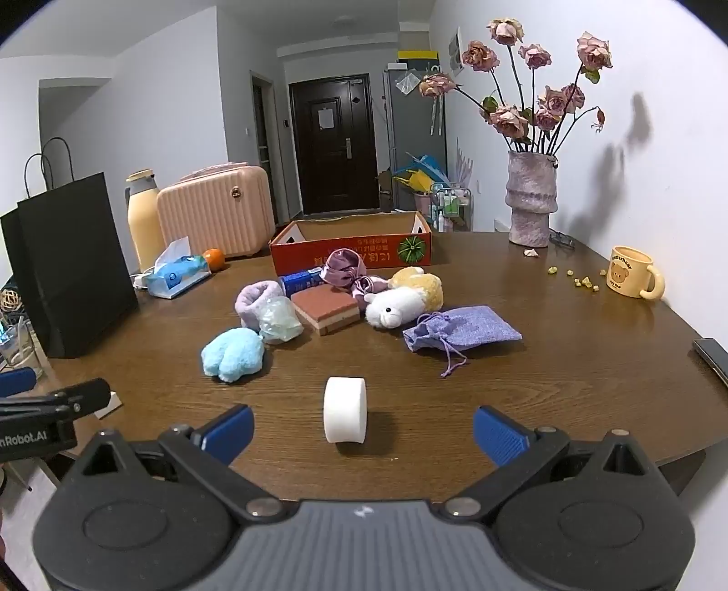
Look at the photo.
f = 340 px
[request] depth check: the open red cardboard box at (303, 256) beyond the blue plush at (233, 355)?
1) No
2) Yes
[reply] 2
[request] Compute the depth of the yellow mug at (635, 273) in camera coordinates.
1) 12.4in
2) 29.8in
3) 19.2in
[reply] 3
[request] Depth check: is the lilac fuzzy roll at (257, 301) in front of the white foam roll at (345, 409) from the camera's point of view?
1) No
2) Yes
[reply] 1
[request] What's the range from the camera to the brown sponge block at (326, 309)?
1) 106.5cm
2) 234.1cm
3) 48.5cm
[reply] 3
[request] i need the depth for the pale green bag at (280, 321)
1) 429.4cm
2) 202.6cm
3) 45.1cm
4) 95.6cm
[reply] 3
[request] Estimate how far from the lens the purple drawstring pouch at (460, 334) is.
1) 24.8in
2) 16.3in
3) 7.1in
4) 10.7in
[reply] 2
